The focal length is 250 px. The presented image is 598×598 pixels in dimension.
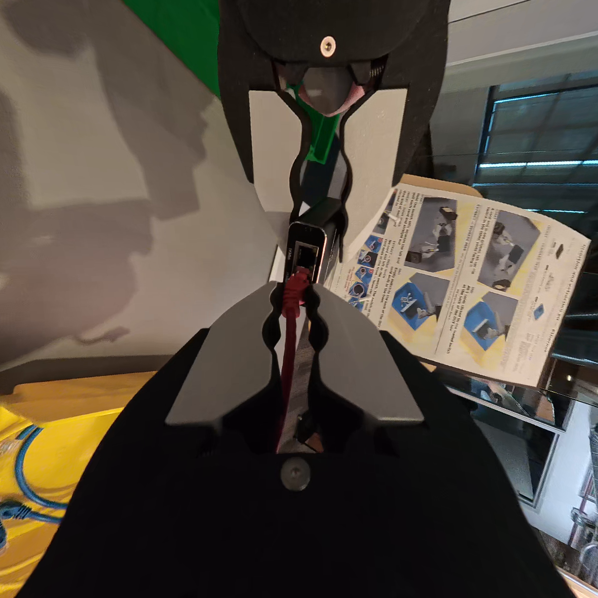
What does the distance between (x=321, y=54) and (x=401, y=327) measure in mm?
406

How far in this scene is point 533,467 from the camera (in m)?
3.21

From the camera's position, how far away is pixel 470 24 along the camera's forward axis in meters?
2.38

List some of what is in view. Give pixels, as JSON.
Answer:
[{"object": "red ethernet cord", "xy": [292, 296]}]

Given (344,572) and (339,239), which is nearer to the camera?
(344,572)

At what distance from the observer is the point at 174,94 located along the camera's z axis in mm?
302

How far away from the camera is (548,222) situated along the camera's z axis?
417 mm

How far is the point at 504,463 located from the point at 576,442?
0.93m

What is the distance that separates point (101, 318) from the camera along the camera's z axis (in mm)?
299

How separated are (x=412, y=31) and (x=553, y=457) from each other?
4.41m

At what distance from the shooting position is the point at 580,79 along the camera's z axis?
109.15 inches

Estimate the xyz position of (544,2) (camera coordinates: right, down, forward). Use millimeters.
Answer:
(2056, -2490, 2103)

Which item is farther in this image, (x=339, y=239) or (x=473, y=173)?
(x=473, y=173)

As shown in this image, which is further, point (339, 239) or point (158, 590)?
point (339, 239)

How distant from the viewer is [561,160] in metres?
3.97

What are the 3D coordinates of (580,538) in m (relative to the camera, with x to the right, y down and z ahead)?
(2.956, 2.514, 2.639)

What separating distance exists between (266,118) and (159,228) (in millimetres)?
268

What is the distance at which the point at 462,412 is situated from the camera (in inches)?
2.57
